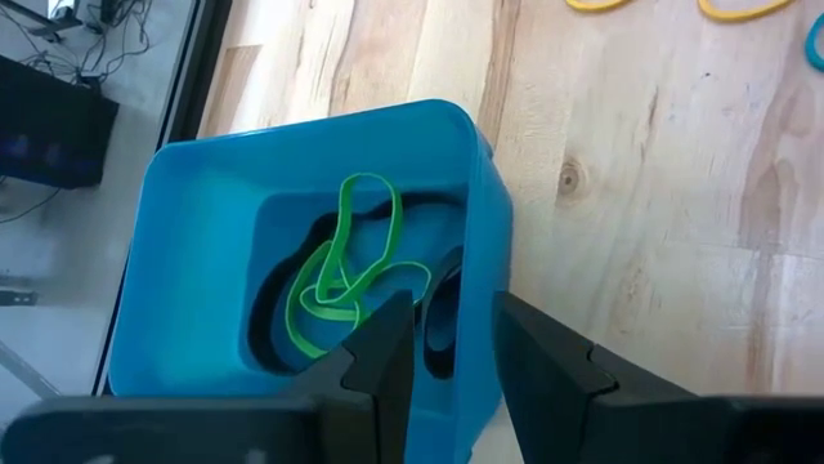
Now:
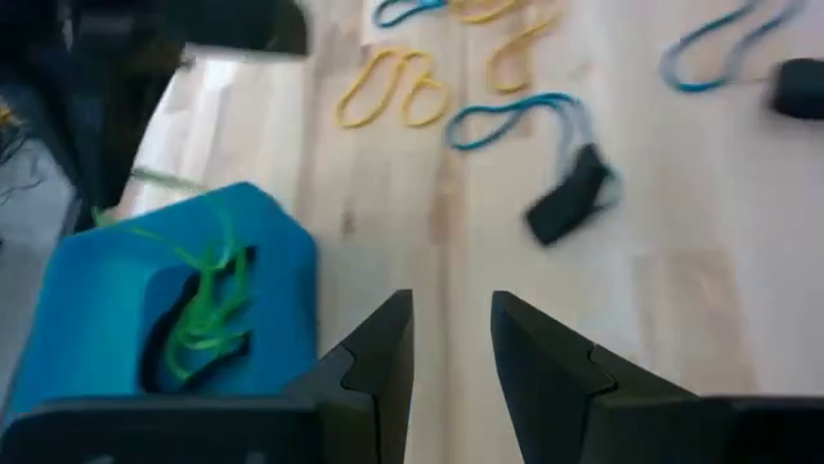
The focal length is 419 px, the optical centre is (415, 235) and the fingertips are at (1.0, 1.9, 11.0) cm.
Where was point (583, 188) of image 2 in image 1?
out of view
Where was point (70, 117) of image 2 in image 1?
out of view
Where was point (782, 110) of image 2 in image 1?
out of view
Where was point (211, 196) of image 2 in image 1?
[376, 115]
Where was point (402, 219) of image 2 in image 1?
[678, 194]
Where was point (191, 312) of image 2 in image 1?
[319, 265]
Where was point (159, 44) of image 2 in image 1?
out of view
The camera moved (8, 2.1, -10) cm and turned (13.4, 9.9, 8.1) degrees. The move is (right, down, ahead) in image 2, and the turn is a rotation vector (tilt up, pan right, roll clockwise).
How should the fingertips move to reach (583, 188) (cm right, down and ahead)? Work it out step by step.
Match in image 1: out of view, so can't triangulate
Estimated depth ≈ 22.1 cm
Right of the camera = (x - centre x) × depth / focal length = (583 - 415) × 22.1 / 419 = 8.9 cm
Down from the camera = (y - centre y) × depth / focal length = (188 - 235) × 22.1 / 419 = -2.5 cm
Offset = (right, down, depth) - fingertips = (8.9, -2.5, 22.1) - (1.0, 1.9, 11.0) = (7.9, -4.4, 11.1) cm
Between the fingers? no
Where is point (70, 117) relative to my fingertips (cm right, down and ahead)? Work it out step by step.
Match in image 1: out of view, so can't triangulate
Estimated depth ≈ 17.1 cm
Right of the camera ≈ -14.3 cm
Down from the camera ≈ -4.9 cm
Offset = (right, down, depth) - fingertips = (-14.3, -4.9, 17.1) - (1.0, 1.9, 11.0) = (-15.3, -6.8, 6.1) cm
Between the fingers? no
